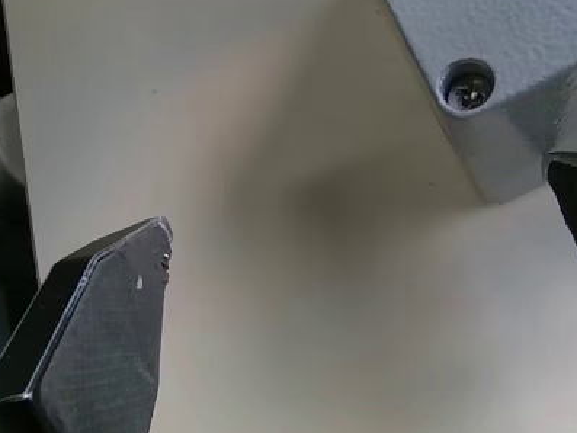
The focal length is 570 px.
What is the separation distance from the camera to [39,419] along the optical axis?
0.064 meters

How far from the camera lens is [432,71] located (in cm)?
8.0

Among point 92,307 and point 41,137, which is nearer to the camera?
point 92,307

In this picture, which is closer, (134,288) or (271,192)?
(134,288)

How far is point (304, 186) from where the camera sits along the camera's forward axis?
153mm

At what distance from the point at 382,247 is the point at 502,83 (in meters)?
0.071

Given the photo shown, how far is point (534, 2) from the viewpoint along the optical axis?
0.076 metres

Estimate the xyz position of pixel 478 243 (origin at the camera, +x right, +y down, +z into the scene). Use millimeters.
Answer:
(45, 6, 132)

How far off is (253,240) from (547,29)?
3.88 inches

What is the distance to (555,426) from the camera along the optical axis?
0.383ft

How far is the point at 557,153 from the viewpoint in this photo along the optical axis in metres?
0.103

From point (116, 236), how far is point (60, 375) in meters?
0.030

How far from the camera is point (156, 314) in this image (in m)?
0.095

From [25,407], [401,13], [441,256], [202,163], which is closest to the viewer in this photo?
[25,407]

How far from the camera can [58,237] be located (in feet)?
0.610

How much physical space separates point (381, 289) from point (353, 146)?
0.127ft

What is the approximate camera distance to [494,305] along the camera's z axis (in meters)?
0.127

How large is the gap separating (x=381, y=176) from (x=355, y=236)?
1.7 cm

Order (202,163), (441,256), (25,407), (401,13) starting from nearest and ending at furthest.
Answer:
(25,407), (401,13), (441,256), (202,163)

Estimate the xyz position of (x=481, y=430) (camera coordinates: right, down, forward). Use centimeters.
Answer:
(4.2, 4.6, 12.3)

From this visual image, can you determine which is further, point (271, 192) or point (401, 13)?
point (271, 192)

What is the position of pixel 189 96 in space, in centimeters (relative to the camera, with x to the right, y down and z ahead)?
(-3.1, -3.7, 17.6)
